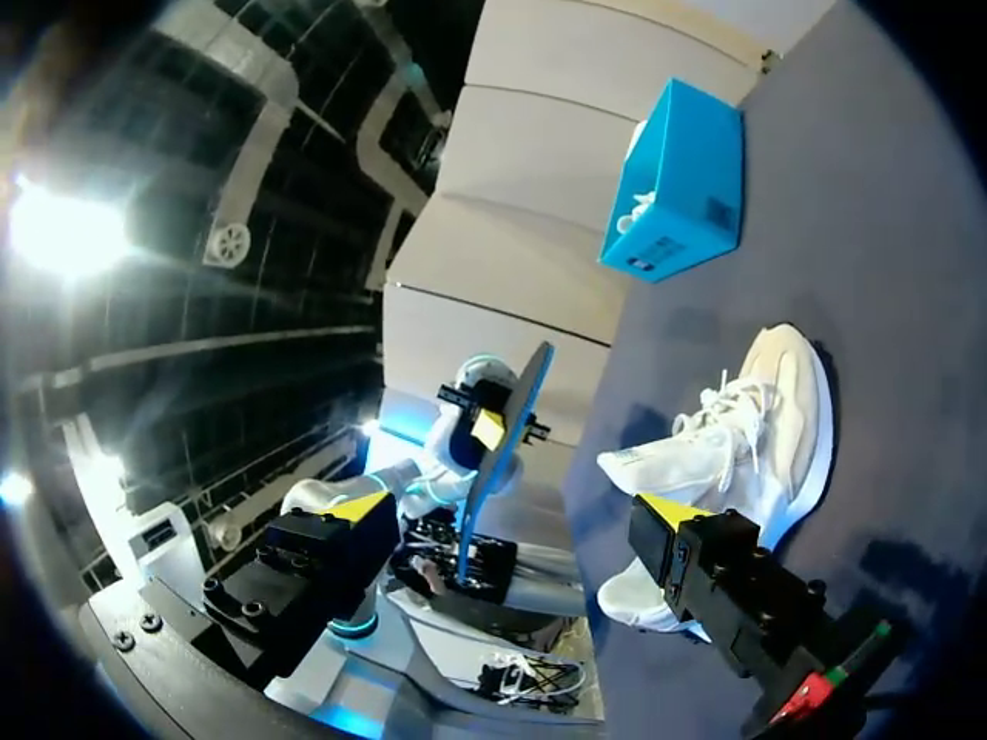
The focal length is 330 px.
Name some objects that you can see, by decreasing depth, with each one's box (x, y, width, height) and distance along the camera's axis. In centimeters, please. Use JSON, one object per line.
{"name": "blue box", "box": [600, 79, 143, 203], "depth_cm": 33.4}
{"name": "white sneaker", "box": [597, 324, 236, 314], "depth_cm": 17.8}

